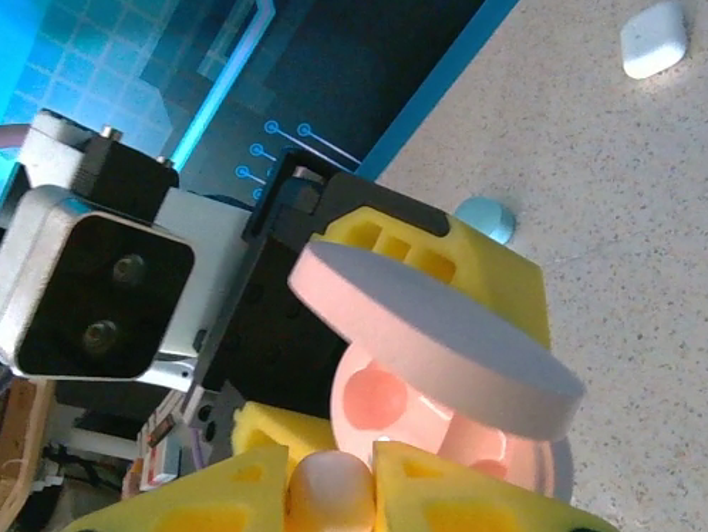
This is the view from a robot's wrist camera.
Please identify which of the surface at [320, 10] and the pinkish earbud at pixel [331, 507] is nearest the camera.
The pinkish earbud at pixel [331, 507].
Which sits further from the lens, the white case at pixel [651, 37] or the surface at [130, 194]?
The white case at pixel [651, 37].
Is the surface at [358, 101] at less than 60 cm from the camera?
Nope.
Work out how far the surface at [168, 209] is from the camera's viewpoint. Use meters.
About 0.164 m.
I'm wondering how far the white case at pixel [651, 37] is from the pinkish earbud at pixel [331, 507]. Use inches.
About 18.6 in.
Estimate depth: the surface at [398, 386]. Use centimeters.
About 12.6 cm.
